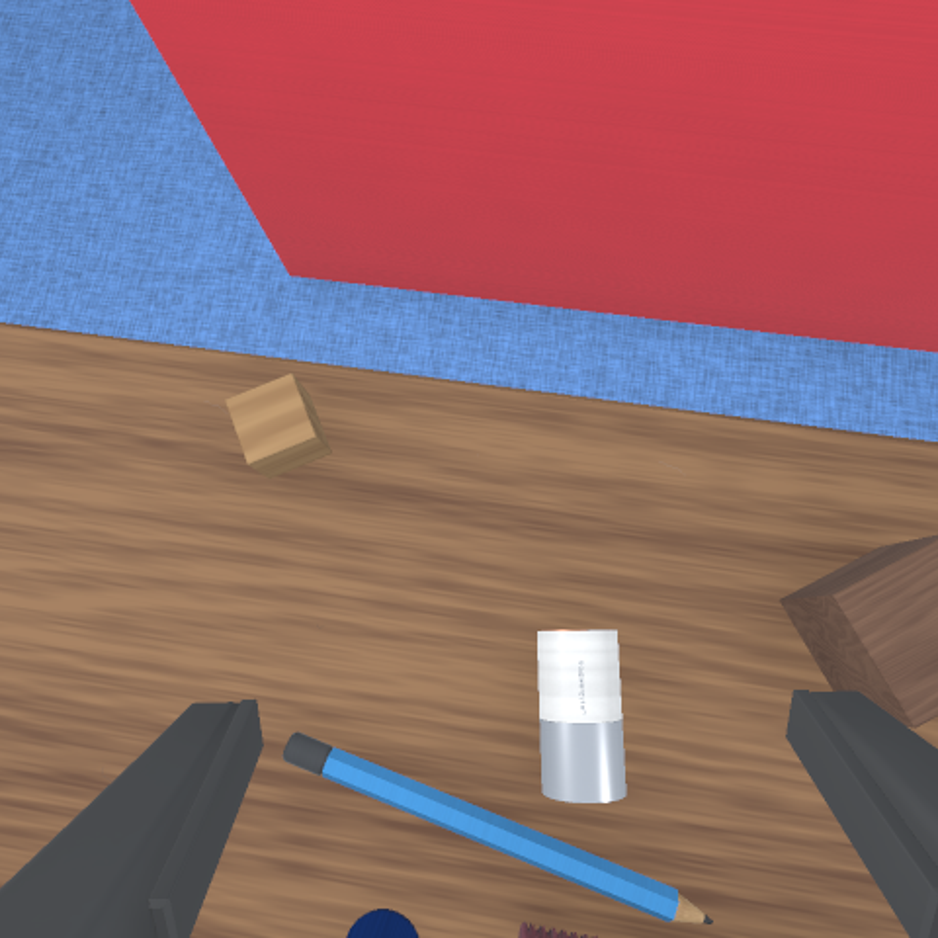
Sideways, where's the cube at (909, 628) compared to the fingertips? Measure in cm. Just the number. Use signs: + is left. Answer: -11.9
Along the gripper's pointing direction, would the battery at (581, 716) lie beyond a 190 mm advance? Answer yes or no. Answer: No.
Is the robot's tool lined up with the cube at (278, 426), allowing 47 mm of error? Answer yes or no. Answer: No.
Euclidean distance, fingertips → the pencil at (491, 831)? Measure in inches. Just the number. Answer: 6.1
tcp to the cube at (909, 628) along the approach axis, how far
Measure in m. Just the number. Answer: 0.100
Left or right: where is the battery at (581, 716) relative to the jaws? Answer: right
